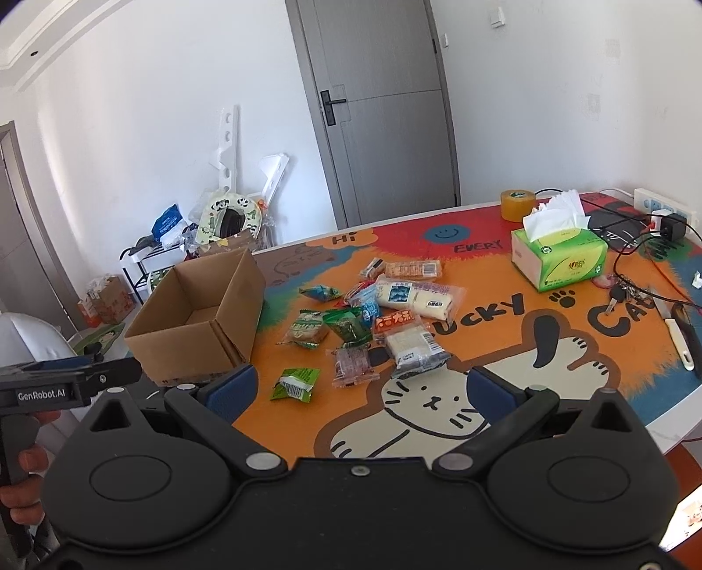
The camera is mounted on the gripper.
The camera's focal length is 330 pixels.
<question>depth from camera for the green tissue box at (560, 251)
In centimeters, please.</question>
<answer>about 38.2 centimeters</answer>
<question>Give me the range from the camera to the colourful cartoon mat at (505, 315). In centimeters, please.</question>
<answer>about 39.5 centimeters</answer>
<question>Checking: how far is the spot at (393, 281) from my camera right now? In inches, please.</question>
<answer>about 18.0 inches</answer>
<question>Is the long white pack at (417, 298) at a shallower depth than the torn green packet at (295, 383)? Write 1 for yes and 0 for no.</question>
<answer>0</answer>
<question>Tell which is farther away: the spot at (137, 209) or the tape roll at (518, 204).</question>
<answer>the spot at (137, 209)</answer>
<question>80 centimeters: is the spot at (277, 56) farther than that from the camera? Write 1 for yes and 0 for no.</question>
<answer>1</answer>
